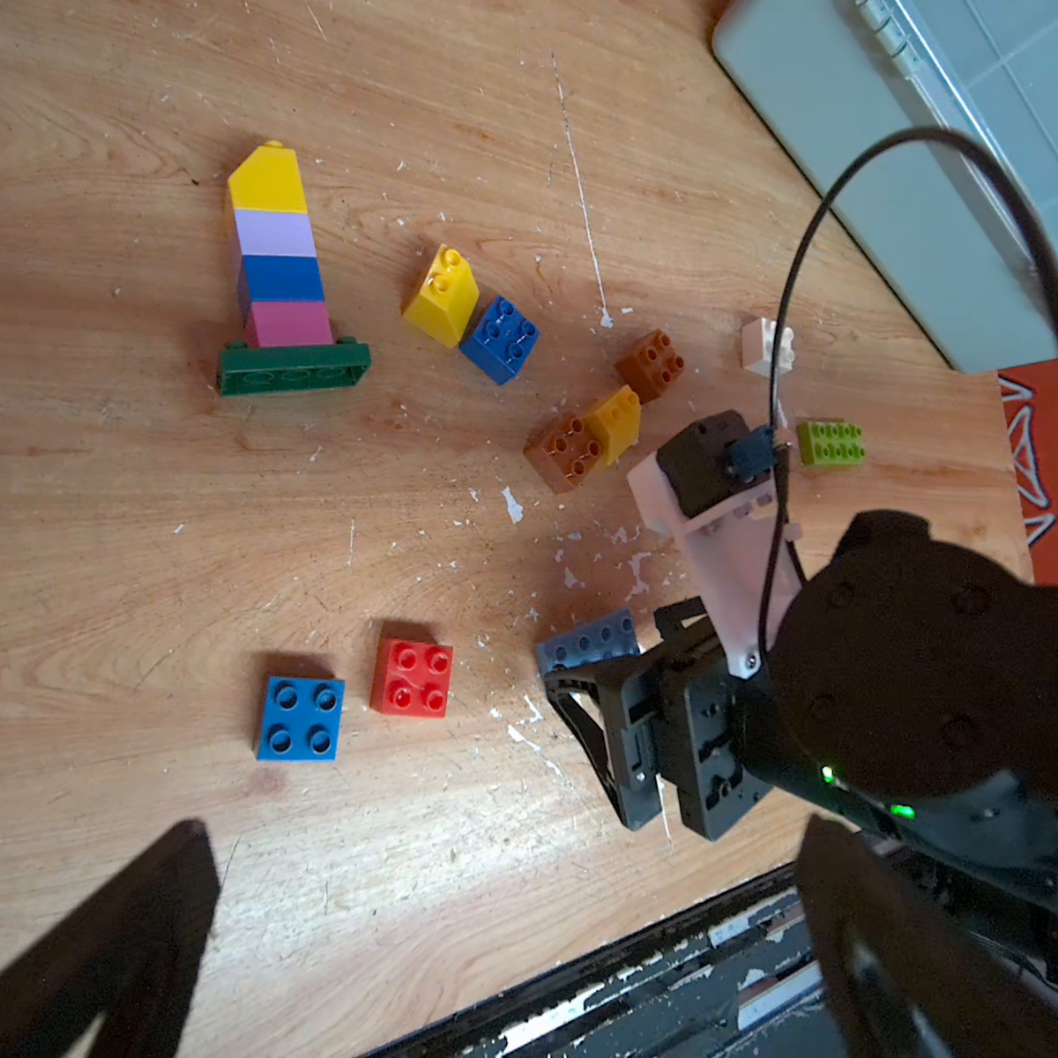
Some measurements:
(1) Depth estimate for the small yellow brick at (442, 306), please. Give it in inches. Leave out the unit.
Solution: 11.9
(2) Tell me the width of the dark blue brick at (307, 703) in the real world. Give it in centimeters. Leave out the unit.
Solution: 3.1
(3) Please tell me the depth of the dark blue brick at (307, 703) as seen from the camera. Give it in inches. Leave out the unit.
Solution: 9.9
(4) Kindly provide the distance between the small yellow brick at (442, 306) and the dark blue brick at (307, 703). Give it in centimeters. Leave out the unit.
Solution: 18.9
